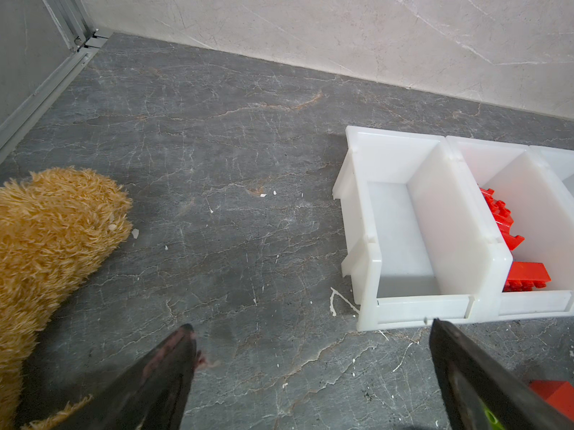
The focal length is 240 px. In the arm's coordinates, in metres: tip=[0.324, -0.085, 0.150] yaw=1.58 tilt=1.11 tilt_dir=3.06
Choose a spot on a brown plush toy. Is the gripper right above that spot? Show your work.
Brown plush toy: at (50, 224)
Spot straight below the gripper: (286, 369)
Offset right in the picture ≈ -0.160 m
Offset up in the picture ≈ 0.064 m
Picture right, in the arm's axes = (cos(yaw), sin(yaw)) = (cos(1.58), sin(1.58)) = (-0.009, 1.000)
Picture up, in the arm's axes = (-sin(yaw), cos(yaw)) = (-1.000, -0.009)
Move = offset right * picture right + offset up * picture up = -0.160 * (-0.009, 1.000) + 0.064 * (-1.000, -0.009) = (-0.063, -0.161) m
New position = tip + move = (0.324, -0.085) + (-0.063, -0.161) = (0.261, -0.246) m
Length of the move = sqrt((-0.063)^2 + (-0.161)^2) = 0.173 m
Lined up (within 0.02 m)? 0.173 >= 0.02, so no
